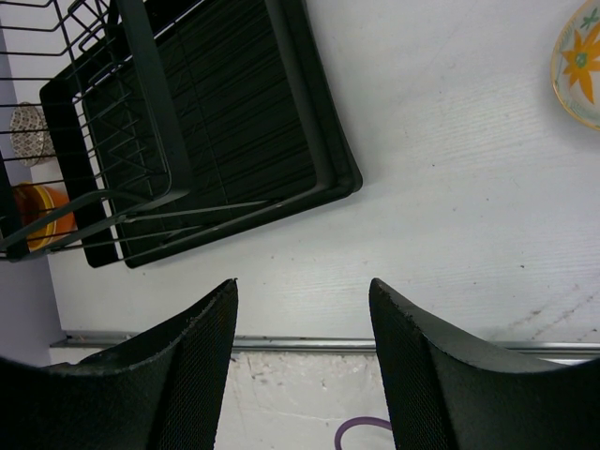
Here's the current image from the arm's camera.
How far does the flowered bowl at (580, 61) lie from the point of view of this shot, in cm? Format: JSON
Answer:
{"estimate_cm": 31.9}
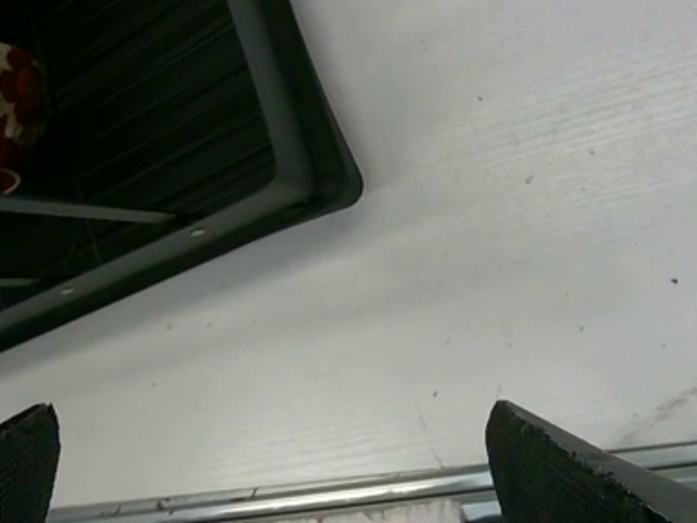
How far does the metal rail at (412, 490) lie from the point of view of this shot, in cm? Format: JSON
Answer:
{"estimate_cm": 40.6}
